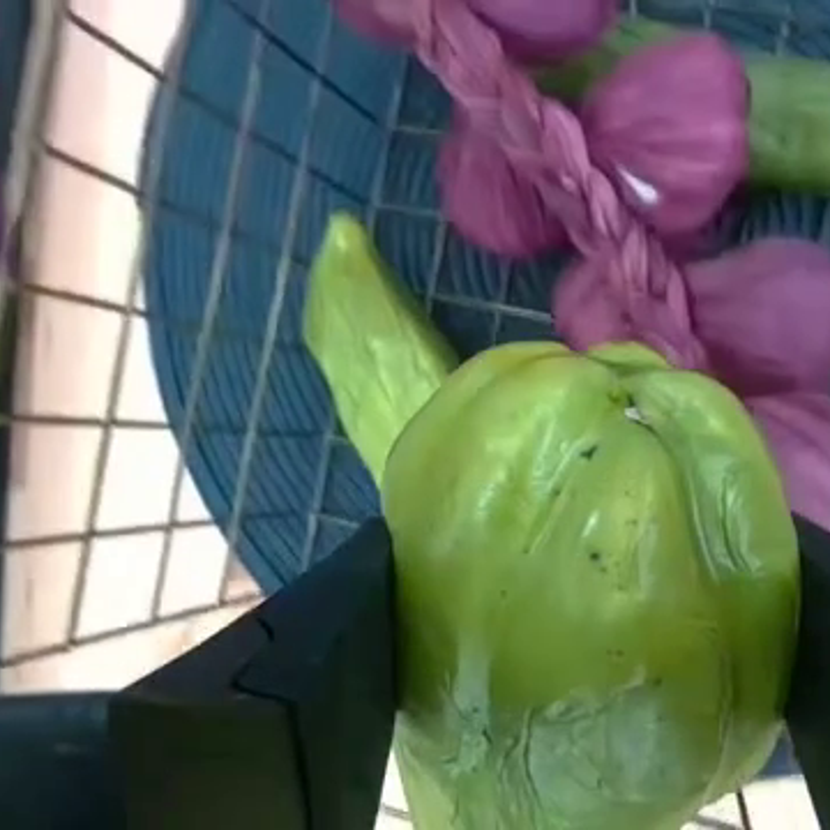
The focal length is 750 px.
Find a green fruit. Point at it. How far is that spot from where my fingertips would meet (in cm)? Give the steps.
Where the fingertips would meet: pixel (572, 553), depth ≈ 11.0 cm
Green fruit: pixel (593, 575), depth ≈ 8.3 cm
Forward = object depth − fingertip depth = 8.3 − 11.0 = -2.7 cm
Right of the fingertips ≈ 0.0 cm
Down from the fingertips ≈ -0.2 cm
Total distance = √(forward² + right² + down²) = √((-2.7)² + 0.0² + (-0.2)²) = 2.7 cm
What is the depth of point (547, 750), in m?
0.09
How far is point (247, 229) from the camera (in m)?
0.28
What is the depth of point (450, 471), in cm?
9.0
